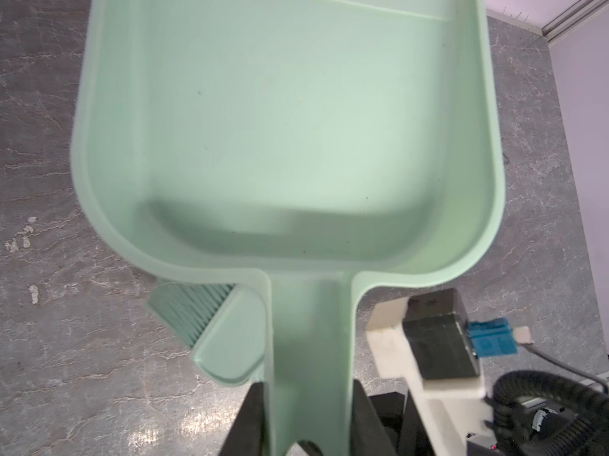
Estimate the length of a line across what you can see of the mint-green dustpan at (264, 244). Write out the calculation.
Real span ≈ 11.6 cm
Edges: (109, 244), (489, 244)
Apparent span = 489 − 109 = 380 px
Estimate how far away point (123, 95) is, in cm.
10.0
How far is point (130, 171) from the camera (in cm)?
10.2
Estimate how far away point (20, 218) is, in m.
0.275
